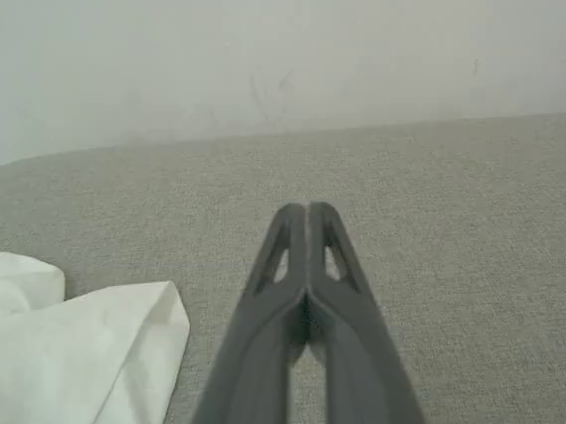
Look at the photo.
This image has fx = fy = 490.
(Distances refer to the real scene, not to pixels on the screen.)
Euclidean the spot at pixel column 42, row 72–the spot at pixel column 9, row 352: 17 in.
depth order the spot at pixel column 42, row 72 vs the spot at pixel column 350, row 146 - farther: The spot at pixel column 42, row 72.
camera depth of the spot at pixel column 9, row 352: 10 in.
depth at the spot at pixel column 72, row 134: 25 in.
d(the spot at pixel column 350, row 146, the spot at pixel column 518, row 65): 12 in.
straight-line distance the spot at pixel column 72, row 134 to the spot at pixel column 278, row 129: 10 in.
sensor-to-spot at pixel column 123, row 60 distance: 22 in.
